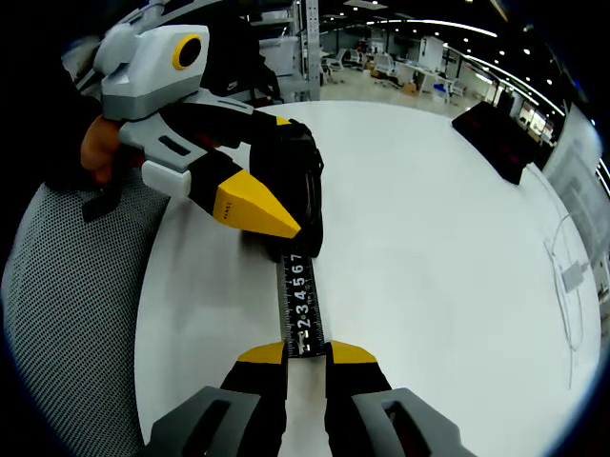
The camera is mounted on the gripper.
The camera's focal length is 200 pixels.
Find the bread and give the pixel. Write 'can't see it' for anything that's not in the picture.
can't see it
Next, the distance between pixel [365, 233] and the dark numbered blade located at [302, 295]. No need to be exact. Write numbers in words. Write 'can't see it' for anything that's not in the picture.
Nine centimetres
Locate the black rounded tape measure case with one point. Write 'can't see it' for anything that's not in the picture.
[300, 181]
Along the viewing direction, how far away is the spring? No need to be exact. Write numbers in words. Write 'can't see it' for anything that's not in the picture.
can't see it
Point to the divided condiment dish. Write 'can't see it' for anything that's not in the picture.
can't see it
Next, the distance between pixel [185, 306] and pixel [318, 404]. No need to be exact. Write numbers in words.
Thirteen centimetres
